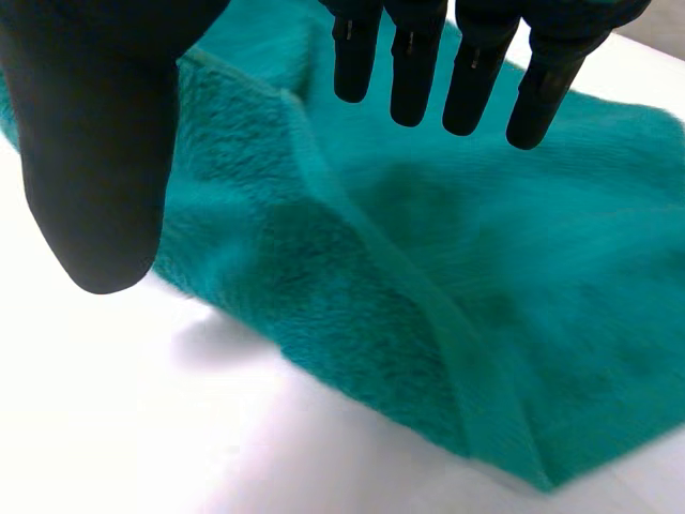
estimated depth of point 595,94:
362 millimetres.
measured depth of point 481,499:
132 millimetres.
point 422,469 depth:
136 millimetres.
